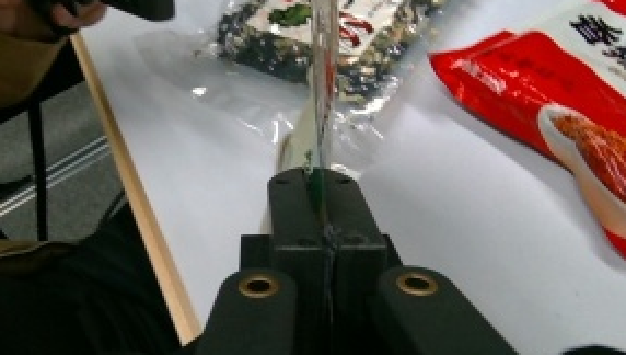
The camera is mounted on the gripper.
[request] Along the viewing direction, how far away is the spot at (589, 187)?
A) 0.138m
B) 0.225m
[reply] B
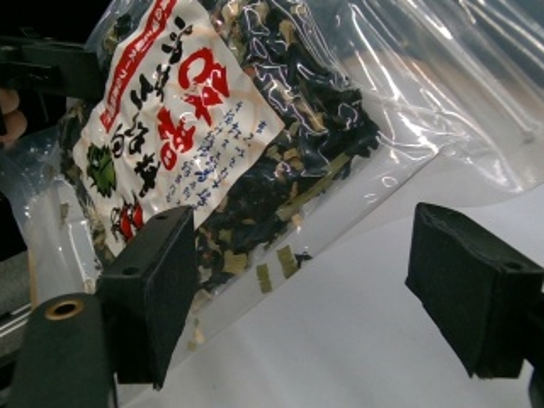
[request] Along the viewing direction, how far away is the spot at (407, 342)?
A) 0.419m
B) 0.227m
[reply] B
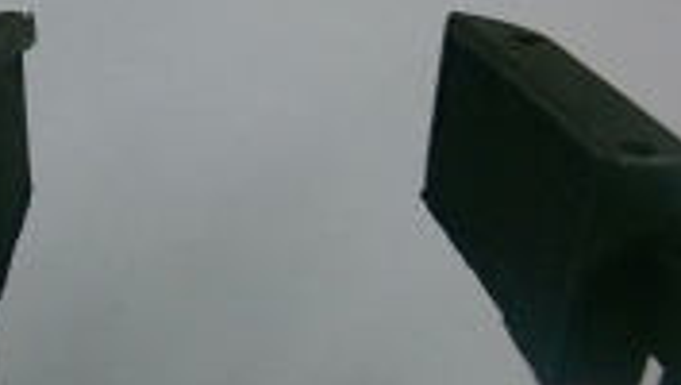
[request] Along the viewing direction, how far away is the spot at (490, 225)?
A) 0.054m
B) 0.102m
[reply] B
